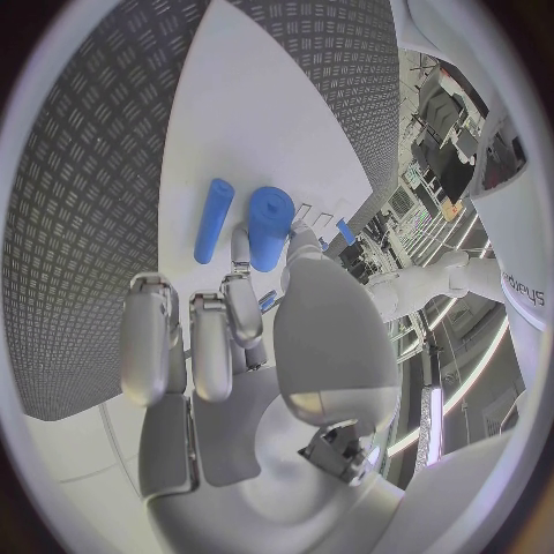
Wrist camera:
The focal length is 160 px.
Tell me how far into the scene point (253, 146) sits, measured from the camera. Answer in inches.
=> ~3.1 in
Tell me the distance from the viewpoint to point (347, 154). Answer in inches.
=> ~5.4 in
How much distance separates the camera from point (185, 251)? Answer in inches.
=> ~4.3 in
Depth estimate for point (158, 247), please. Answer in inches.
=> ~3.6 in
Which is farther from the spot the photo was taken from, point (241, 225) or point (215, 171)?
=> point (241, 225)
Please give distance of point (241, 225) from point (185, 251). Answer in inches.
=> ~1.9 in
